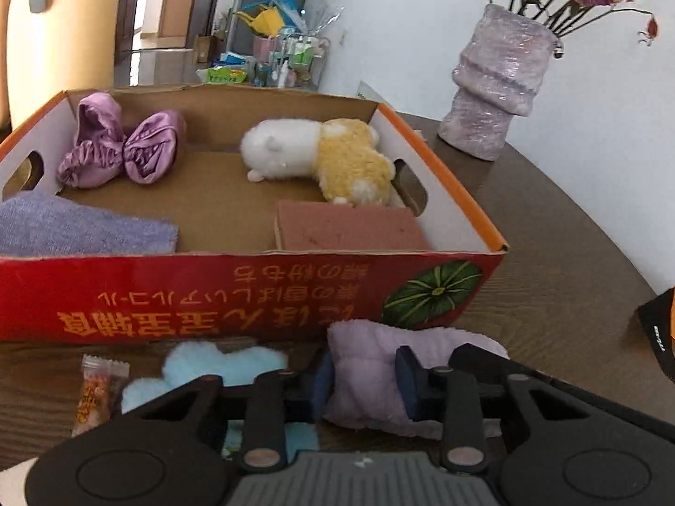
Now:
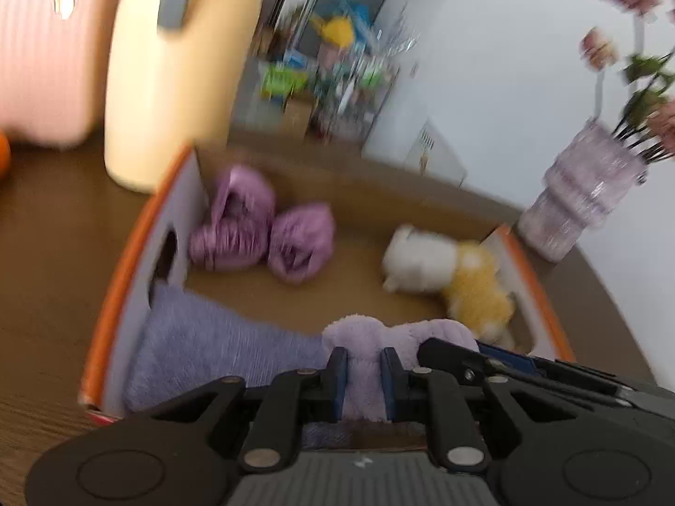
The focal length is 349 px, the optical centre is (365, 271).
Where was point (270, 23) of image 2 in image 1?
[205, 34]
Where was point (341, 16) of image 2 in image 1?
[268, 6]
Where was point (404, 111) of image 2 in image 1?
[339, 80]
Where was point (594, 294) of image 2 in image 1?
[544, 189]
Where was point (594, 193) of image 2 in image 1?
[506, 72]
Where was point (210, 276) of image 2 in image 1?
[76, 191]
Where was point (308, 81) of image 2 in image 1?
[248, 76]
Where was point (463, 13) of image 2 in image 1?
out of view
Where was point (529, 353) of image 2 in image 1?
[423, 212]
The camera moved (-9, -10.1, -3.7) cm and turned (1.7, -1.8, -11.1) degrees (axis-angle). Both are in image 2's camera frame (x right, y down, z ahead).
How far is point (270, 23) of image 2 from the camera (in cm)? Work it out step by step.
Match in image 1: (205, 34)
Lens distortion: too large to triangulate
Estimated depth ≈ 321.8 cm
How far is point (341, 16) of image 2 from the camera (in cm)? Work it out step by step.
Match in image 1: (268, 6)
Lens distortion: too large to triangulate
Estimated depth ≈ 191.5 cm
